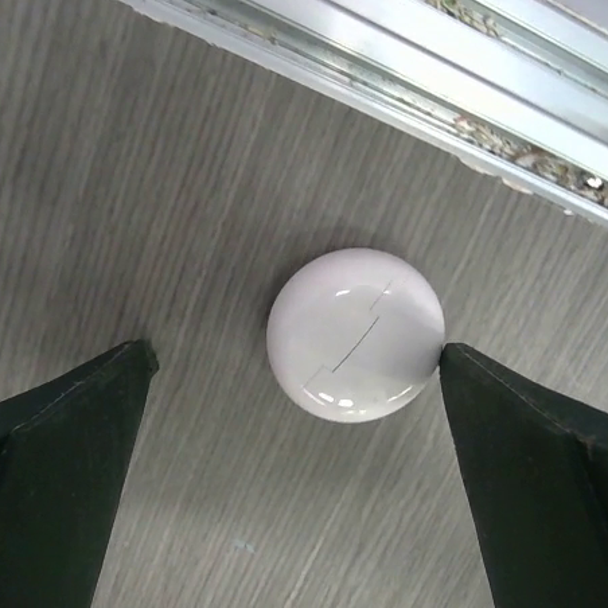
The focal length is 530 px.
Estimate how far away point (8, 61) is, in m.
0.126
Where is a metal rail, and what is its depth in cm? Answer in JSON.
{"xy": [416, 57], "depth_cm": 15.2}
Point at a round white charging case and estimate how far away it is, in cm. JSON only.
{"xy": [357, 334], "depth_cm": 14.3}
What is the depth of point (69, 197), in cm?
13.7
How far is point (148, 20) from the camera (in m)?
0.127
